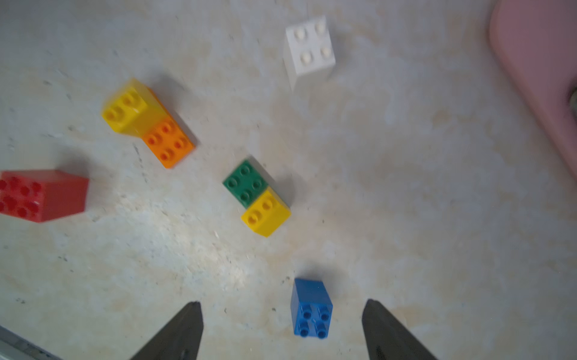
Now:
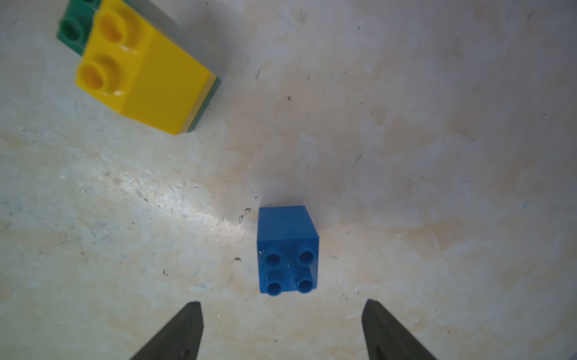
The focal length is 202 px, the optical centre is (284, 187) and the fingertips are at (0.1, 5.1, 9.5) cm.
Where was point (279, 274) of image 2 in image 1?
[308, 324]
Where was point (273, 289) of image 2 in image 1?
[304, 333]
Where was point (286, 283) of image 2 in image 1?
[311, 330]
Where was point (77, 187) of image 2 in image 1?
[195, 248]
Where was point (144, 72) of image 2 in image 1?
[269, 217]
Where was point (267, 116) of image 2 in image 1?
[309, 228]
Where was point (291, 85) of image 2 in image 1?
[325, 215]
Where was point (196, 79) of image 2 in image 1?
[284, 215]
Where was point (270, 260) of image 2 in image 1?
[305, 315]
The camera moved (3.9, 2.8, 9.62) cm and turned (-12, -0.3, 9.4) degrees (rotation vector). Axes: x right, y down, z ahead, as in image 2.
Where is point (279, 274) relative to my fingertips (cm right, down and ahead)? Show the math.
Match in image 1: (308, 324)
Lens distortion: small
With the camera's turn undone = (308, 324) rotated by (12, 0.3, -9.4) degrees = (323, 264)
Shift in x = 323 − 279 = 44 px
Pixels from centre = 323 − 284 = 39 px
Depth = (focal length × move right − pixels from centre × move ahead) ÷ shift = (202 × 3.9 − 39 × 9.62) ÷ 44 = (787.8 − 375.18) ÷ 44 = 412.62 ÷ 44 = 9.4 cm
Right of the camera ≈ -0.2 cm
Down from the camera ≈ 3.7 cm
From the fingertips = (right, down, depth) − fingertips = (-0.2, 3.7, 9.4) − (0.1, 5.1, 9.5) = (-0.3, -1.4, -0.1) cm
Between the fingers? maybe
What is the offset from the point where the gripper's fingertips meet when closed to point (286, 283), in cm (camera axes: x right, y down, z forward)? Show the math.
Match in image 1: (311, 330)
Lens distortion: small
With the camera's turn undone = (311, 330) rotated by (12, 0.3, -9.4) degrees = (326, 269)
Shift in x = 326 − 286 = 40 px
Pixels from centre = 326 − 284 = 42 px
Depth = (focal length × move right − pixels from centre × move ahead) ÷ shift = (202 × 3.9 − 42 × 9.62) ÷ 40 = (787.8 − 404.04) ÷ 40 = 383.76 ÷ 40 = 9.6 cm
Right of the camera ≈ 0.1 cm
Down from the camera ≈ 4.2 cm
From the fingertips = (right, down, depth) − fingertips = (0.1, 4.2, 9.6) − (0.1, 5.1, 9.5) = (0.0, -0.9, 0.1) cm
Between the fingers? yes
